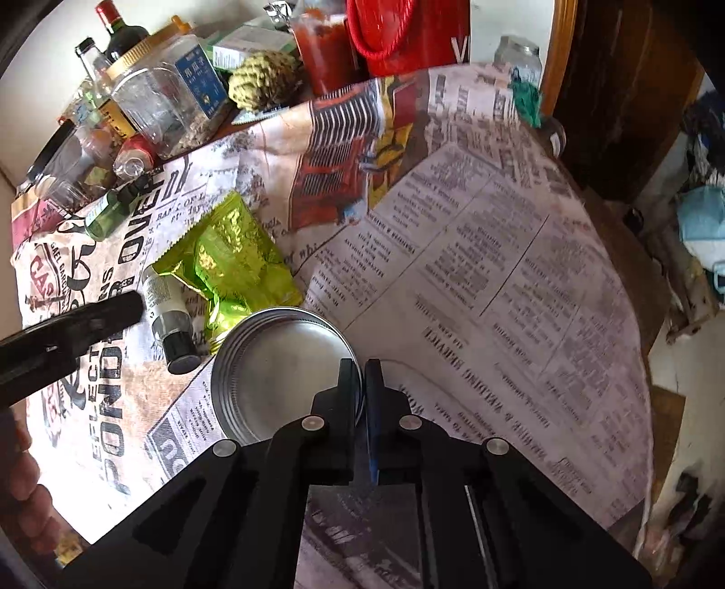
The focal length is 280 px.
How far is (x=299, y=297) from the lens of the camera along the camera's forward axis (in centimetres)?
14.8

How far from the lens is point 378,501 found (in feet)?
0.348

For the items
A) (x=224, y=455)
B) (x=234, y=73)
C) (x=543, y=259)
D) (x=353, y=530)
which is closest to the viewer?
(x=224, y=455)

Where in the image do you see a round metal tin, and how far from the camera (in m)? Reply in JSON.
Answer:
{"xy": [281, 367], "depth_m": 0.132}

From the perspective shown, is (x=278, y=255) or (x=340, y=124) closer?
(x=278, y=255)

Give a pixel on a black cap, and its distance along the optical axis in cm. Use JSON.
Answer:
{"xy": [181, 354], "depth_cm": 13.4}

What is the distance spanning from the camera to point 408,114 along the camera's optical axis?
19.5cm

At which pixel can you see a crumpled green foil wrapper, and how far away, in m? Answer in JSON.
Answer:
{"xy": [231, 267], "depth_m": 0.142}

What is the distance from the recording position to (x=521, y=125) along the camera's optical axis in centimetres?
17.5

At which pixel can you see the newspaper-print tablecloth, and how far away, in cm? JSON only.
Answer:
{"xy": [476, 272], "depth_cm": 13.9}

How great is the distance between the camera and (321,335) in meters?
0.133

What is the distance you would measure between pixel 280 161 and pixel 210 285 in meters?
0.121

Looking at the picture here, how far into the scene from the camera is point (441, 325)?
0.132 metres

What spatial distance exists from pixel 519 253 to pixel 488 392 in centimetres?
7.9

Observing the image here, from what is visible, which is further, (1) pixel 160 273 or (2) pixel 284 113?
(2) pixel 284 113

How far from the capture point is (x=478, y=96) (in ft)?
0.568

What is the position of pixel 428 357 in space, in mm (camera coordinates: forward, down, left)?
(128, 28, -36)

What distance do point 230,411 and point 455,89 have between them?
278mm

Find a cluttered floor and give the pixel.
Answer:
(689,317)

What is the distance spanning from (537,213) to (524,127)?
10.4 centimetres

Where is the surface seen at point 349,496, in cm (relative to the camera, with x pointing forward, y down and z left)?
(10.9, 9.4, 0.2)

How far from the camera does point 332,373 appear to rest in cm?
12.8
